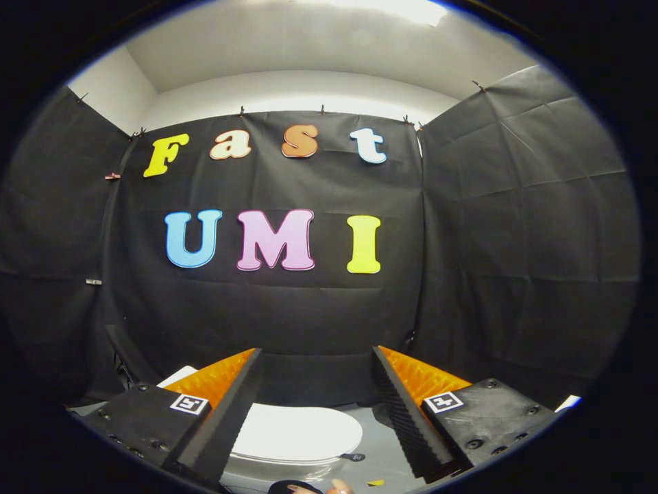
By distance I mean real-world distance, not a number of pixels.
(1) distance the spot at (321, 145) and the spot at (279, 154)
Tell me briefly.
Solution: roughly 235 mm
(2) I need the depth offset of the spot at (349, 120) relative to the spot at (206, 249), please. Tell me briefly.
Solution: It's 285 mm farther away.
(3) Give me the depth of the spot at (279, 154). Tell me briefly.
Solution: Looks like 1070 mm.
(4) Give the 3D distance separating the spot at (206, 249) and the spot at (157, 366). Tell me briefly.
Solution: My estimate is 823 mm.
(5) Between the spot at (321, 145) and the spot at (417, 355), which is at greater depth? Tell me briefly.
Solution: The spot at (321, 145) is farther.
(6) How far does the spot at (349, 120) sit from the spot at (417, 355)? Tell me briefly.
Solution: Around 1585 mm.
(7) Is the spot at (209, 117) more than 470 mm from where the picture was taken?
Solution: Yes
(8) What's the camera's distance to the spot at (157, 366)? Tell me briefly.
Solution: That's 768 mm.
